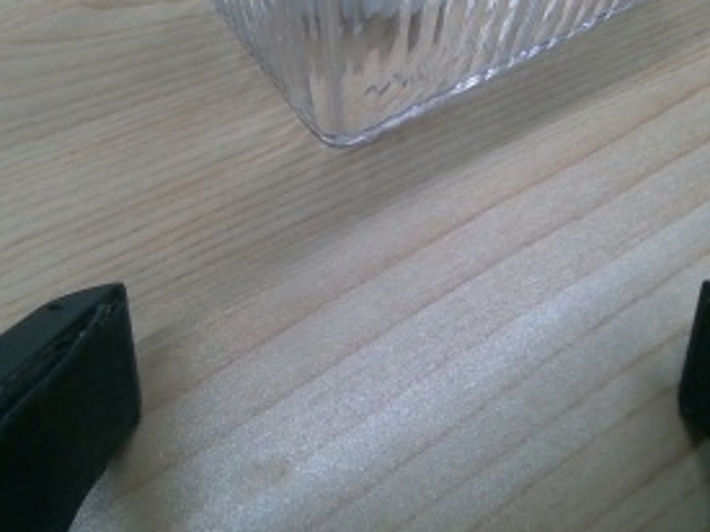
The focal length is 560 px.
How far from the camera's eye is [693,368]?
8.4 centimetres

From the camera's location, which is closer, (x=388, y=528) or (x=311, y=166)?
(x=388, y=528)

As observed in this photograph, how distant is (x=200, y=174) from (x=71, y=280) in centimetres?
3.4

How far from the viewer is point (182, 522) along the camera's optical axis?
3.47 inches

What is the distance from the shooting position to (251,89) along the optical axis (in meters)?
0.131

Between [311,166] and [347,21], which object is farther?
[311,166]

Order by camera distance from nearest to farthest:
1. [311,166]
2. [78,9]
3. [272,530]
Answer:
[272,530], [311,166], [78,9]

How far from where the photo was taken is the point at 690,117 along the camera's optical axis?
0.126 metres

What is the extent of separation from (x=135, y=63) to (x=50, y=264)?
2.18 inches

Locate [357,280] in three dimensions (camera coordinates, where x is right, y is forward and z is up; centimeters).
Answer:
(0.0, 10.8, -0.3)

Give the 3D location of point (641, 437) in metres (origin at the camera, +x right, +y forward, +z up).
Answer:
(0.048, 0.094, -0.029)

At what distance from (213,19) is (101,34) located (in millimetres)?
28

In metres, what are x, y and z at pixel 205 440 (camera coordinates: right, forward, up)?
(-0.025, 0.094, -0.029)

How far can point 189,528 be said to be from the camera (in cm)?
8.8

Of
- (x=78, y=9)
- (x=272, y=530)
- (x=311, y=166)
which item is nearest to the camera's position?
(x=272, y=530)

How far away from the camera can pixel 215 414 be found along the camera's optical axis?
9.6 centimetres

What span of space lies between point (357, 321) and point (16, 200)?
0.253 ft

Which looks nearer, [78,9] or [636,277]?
[636,277]

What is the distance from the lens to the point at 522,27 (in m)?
0.120

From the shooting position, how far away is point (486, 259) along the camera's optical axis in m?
0.110

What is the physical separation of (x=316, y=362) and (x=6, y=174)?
0.264 feet

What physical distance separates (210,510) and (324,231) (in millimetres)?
55

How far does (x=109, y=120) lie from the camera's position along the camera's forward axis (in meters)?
0.127
